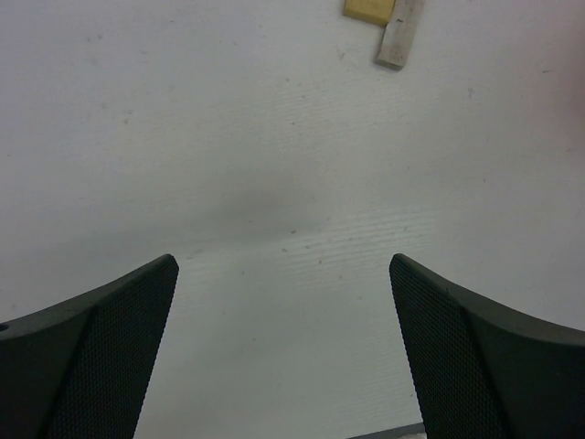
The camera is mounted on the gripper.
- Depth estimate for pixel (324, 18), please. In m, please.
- ~0.25 meters
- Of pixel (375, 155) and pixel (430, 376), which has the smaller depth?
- Pixel (430, 376)
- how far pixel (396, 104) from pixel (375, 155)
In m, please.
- ~0.04 meters
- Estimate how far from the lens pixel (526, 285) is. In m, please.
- ~0.29 meters
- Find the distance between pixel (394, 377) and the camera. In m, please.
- ~0.30 meters
